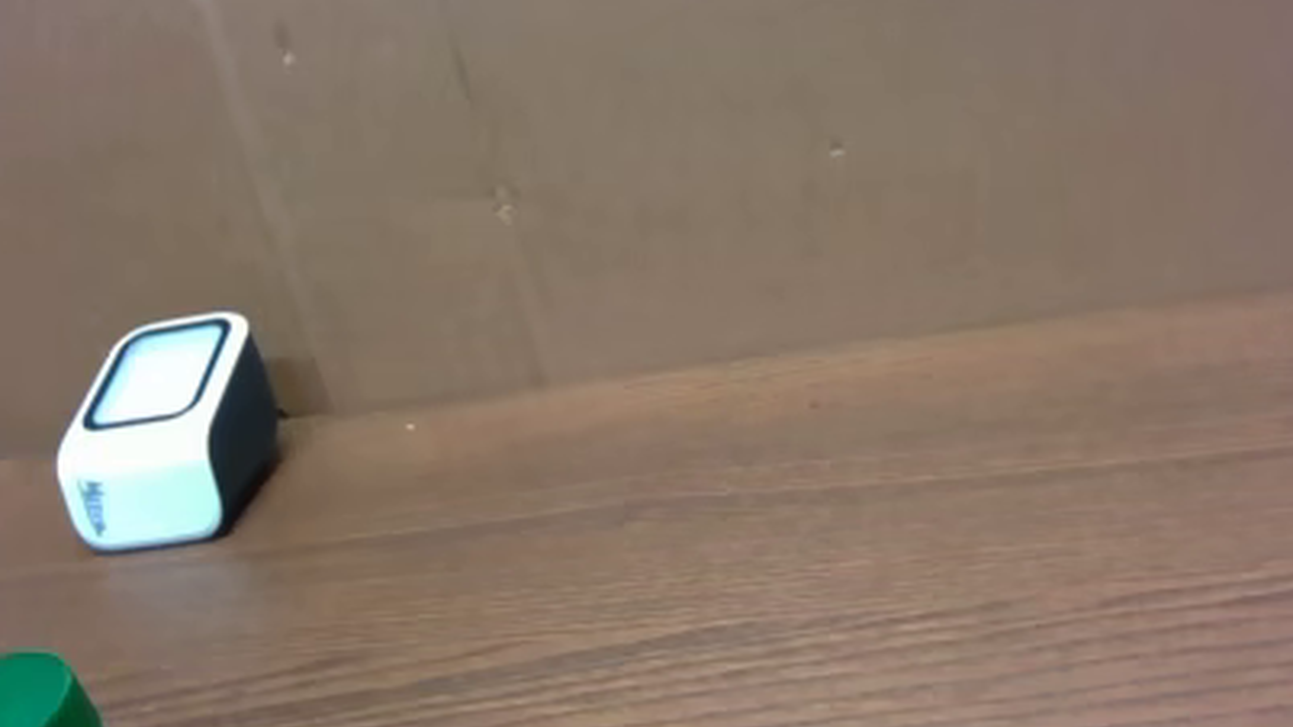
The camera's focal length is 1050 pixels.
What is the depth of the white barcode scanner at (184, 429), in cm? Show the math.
True size ~ 11.8 cm
Edges: (60, 450), (279, 414)
Size in pixels = sqrt((279 - 60)**2 + (450 - 414)**2) = 222 px
Depth = focal length * true size / size in pixels = 1050 * 11.8 / 222 = 55.8 cm
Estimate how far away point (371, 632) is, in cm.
45.0
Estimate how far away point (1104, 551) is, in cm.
39.5
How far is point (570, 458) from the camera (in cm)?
55.5
